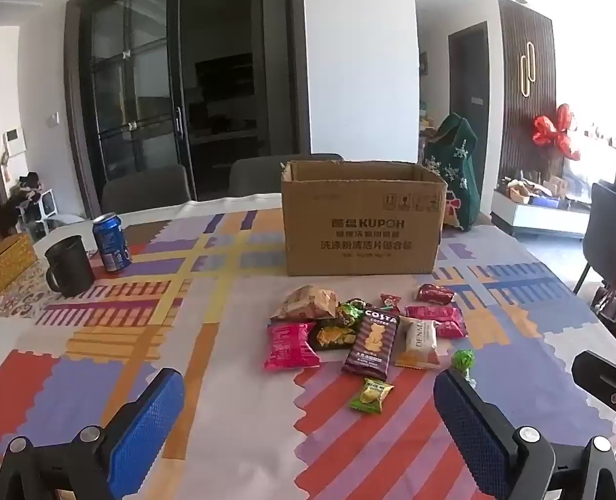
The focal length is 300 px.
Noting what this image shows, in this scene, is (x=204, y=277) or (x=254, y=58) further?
(x=254, y=58)

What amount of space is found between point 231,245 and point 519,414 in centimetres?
54.5

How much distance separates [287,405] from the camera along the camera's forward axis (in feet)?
0.836

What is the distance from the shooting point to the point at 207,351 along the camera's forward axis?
323 mm

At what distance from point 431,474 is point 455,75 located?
4012 millimetres

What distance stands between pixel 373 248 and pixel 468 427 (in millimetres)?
371

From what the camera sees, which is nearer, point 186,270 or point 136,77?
point 186,270

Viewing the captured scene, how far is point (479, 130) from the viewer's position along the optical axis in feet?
9.199

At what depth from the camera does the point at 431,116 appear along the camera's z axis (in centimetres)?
365.2

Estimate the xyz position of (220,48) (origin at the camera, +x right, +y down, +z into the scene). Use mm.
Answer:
(-915, -2184, 2610)

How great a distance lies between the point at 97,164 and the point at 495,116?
3.239 meters

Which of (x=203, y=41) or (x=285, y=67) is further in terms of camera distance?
(x=203, y=41)

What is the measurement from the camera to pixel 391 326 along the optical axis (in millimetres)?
320

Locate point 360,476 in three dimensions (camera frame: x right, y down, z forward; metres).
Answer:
(0.041, 0.174, 0.184)

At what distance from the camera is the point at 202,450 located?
0.679 feet

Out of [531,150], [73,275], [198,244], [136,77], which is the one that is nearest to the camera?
[73,275]

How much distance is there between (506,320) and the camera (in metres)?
0.339

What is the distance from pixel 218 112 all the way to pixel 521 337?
3579 mm

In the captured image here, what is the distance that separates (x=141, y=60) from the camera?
1.392 meters

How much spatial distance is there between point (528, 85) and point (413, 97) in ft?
5.126

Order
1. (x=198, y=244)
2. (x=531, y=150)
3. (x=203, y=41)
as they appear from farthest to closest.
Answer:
(x=203, y=41)
(x=531, y=150)
(x=198, y=244)

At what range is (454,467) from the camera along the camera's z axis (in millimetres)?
177

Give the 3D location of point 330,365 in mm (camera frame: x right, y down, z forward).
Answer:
(24, 121, 299)
